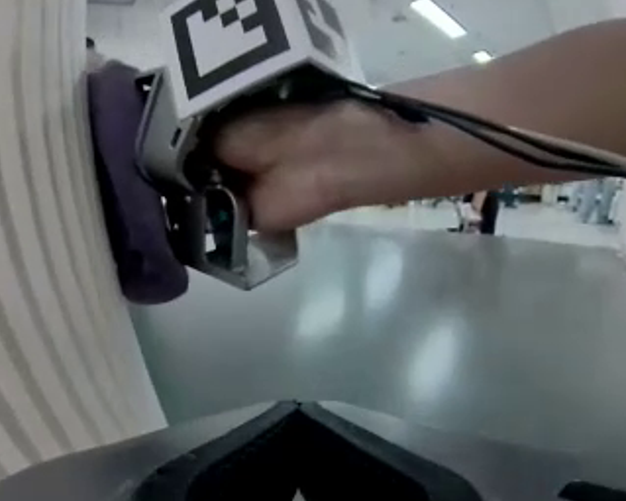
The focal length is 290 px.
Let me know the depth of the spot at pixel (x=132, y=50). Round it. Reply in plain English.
That's 257 cm.
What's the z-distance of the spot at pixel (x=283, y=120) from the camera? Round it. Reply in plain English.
Maybe 14 cm.
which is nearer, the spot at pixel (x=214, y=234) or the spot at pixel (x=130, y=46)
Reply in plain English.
The spot at pixel (x=214, y=234) is nearer.
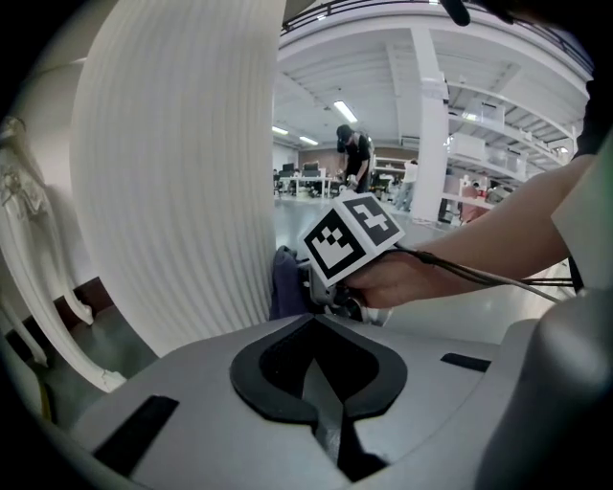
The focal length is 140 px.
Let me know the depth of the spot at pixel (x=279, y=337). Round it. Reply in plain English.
That's 7 cm.
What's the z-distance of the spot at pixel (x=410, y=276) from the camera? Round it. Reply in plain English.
Maybe 12 cm.
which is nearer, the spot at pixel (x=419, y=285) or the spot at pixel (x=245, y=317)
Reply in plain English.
The spot at pixel (x=419, y=285) is nearer.
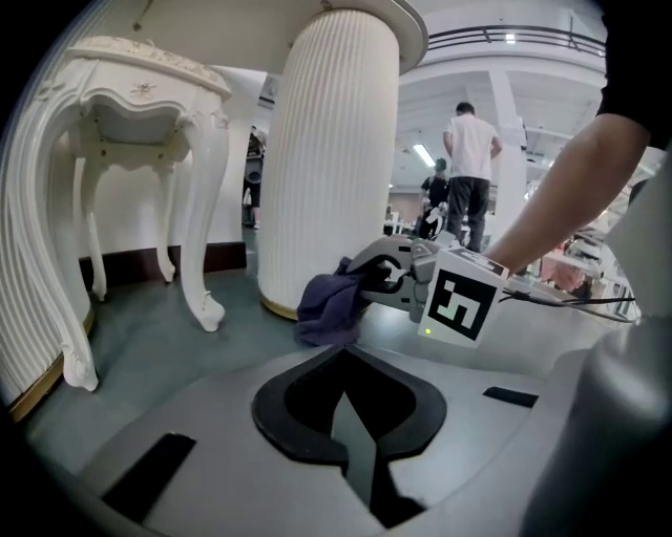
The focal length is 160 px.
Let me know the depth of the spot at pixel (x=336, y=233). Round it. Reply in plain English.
That's 24 cm.
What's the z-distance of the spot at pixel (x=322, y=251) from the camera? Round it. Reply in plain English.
Maybe 25 cm.
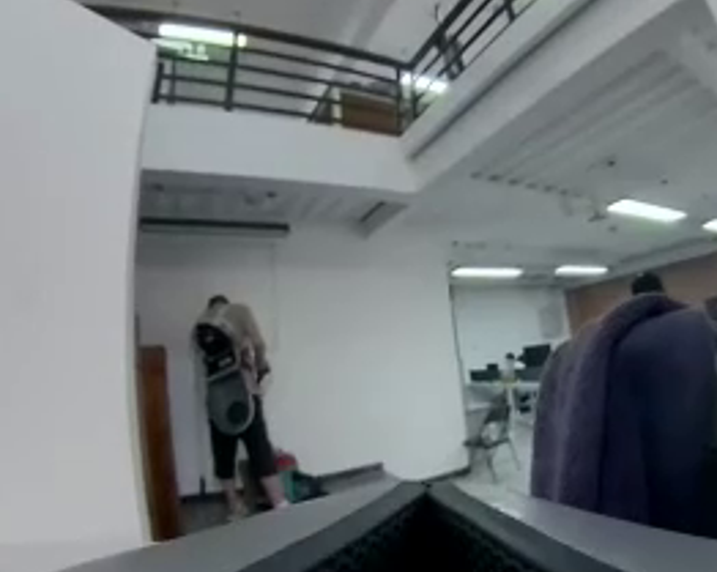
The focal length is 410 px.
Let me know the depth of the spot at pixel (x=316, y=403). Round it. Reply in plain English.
That's 397 cm.
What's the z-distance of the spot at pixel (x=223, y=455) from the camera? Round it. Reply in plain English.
Maybe 319 cm.
